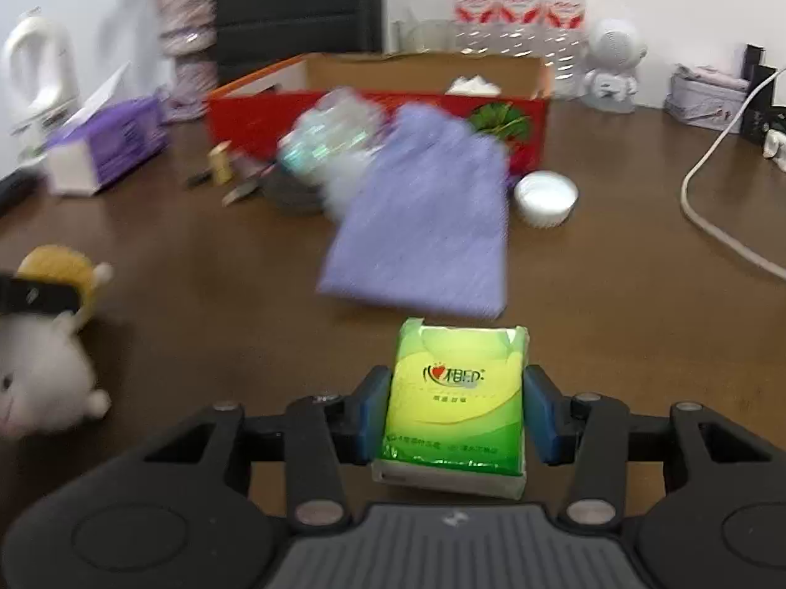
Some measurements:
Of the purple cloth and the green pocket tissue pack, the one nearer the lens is the green pocket tissue pack.
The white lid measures 1.7 inches across.
